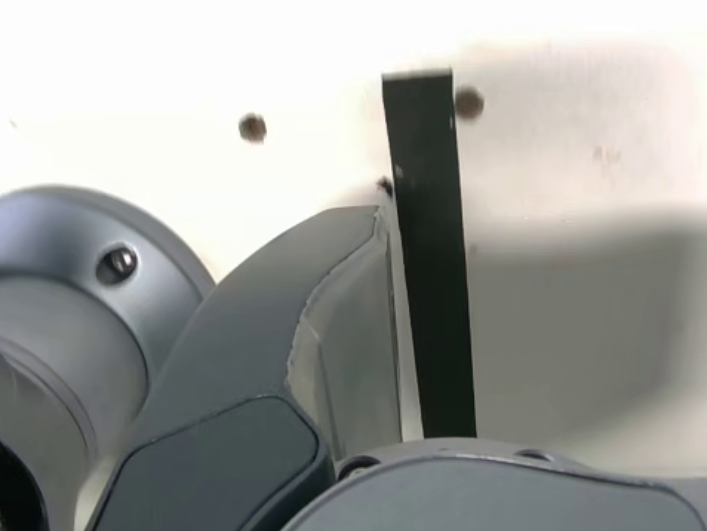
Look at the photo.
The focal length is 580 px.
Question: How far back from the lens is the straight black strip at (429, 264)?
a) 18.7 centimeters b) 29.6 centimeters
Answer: a)

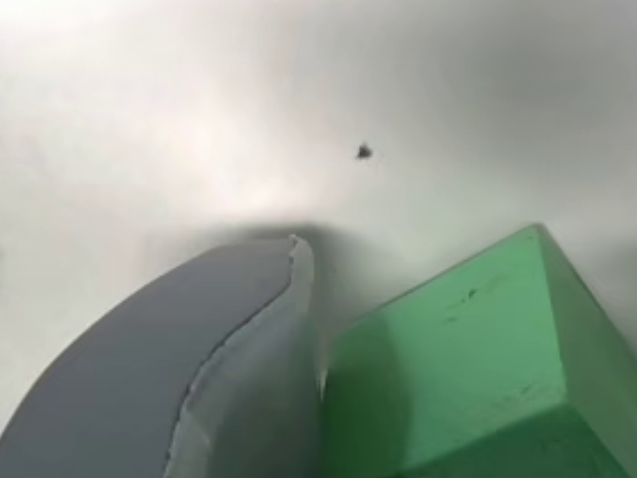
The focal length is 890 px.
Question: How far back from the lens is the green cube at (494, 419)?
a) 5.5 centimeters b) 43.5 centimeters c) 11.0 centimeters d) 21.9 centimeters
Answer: c)

